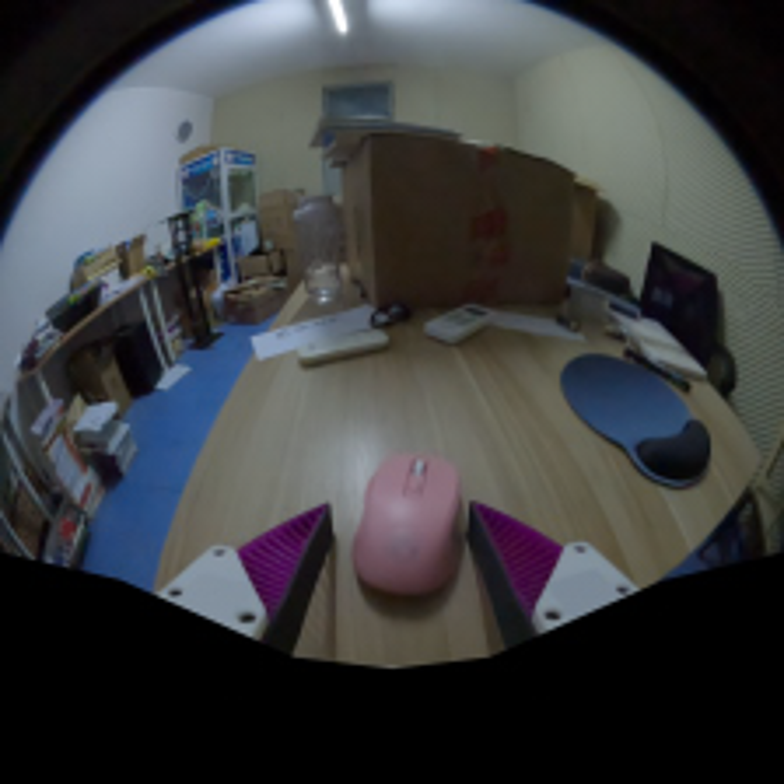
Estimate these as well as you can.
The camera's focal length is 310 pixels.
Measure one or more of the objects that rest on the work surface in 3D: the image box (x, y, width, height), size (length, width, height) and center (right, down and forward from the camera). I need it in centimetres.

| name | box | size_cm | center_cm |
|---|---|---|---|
| pink computer mouse | [354, 455, 104, 140] | [8.9, 5.9, 3.9] | [1.2, 8.2, 17.4] |

